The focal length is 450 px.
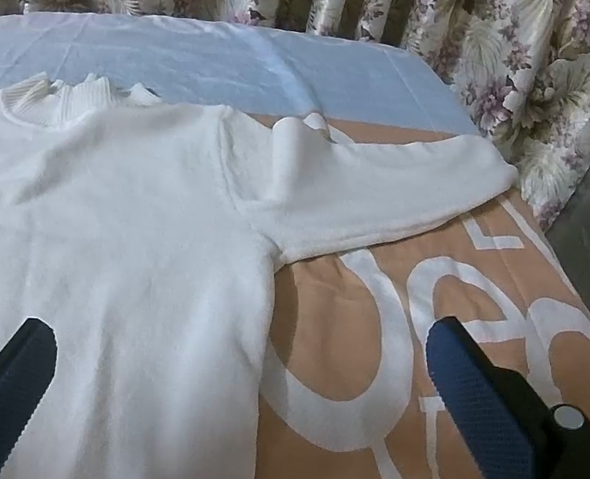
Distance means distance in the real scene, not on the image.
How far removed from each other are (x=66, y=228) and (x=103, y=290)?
0.204ft

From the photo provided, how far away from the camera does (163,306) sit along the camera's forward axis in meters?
0.269

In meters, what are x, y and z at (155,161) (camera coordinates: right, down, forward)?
(-0.114, -0.064, 0.356)

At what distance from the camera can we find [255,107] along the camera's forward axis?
0.454m

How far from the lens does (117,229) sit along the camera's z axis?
0.987 feet

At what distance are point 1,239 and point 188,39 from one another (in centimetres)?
38.0

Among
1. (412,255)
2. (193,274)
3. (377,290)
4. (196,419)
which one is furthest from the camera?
(412,255)

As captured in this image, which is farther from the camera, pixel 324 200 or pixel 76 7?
pixel 76 7

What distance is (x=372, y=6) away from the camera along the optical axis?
2.413 feet

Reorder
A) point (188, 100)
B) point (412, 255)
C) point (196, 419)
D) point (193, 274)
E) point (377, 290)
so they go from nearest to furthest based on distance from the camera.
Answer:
point (196, 419), point (193, 274), point (377, 290), point (412, 255), point (188, 100)

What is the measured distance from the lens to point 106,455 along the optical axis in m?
0.198

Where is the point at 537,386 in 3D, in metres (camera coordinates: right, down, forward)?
(0.182, 0.111, 0.289)

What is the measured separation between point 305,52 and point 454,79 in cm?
46.3

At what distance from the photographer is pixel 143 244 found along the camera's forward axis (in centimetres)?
29.7

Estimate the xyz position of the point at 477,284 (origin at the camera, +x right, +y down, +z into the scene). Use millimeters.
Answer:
(151, 39, 349)

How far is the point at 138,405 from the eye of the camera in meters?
0.222

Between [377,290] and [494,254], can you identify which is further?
[494,254]

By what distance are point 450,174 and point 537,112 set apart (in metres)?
0.543

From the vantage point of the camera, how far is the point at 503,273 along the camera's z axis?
0.364 m

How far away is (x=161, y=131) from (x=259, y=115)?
4.36 inches

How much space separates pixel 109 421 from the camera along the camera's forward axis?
0.693 feet

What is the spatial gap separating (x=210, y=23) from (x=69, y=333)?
496 millimetres

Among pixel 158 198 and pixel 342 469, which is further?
pixel 158 198
